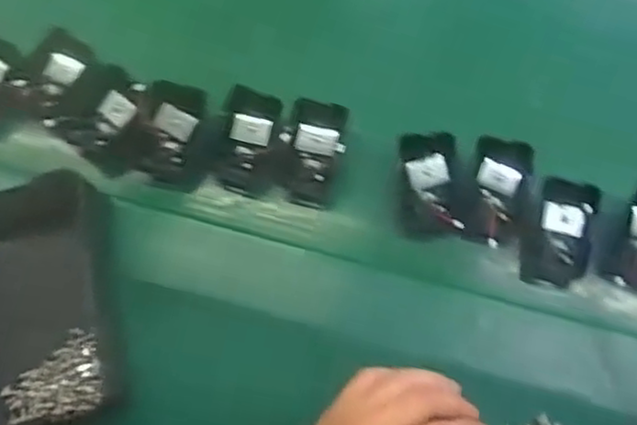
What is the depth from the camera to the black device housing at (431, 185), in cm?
51.6
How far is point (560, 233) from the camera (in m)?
0.501
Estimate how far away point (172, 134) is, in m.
0.514
